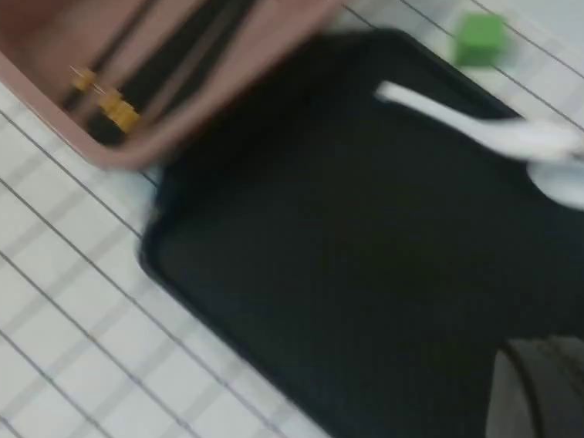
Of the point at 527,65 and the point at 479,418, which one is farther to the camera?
the point at 527,65

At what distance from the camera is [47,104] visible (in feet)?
1.513

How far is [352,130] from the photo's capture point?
55.8 cm

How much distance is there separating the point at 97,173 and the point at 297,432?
24.3 cm

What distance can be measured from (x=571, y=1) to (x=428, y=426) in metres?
0.346

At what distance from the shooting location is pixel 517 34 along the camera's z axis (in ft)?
1.973

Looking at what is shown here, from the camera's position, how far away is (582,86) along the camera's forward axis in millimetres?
589

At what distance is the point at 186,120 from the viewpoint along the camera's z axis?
47.2 centimetres

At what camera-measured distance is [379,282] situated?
0.517m

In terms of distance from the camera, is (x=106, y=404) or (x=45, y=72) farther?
(x=45, y=72)

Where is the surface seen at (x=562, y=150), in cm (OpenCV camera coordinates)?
(20.0, -5.1, 53.7)

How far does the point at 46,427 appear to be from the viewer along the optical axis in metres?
0.465

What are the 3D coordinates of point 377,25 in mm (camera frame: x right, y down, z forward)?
(72, -164, 597)

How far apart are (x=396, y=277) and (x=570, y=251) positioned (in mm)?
131

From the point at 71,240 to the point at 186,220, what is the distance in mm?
86

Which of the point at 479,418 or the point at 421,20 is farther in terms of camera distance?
the point at 421,20

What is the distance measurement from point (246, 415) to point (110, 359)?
0.103m

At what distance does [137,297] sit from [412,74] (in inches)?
11.12

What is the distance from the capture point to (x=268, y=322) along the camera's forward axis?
50.2cm

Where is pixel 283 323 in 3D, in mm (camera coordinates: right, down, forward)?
(-6, 75, 502)

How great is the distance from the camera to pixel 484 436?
19.13 inches
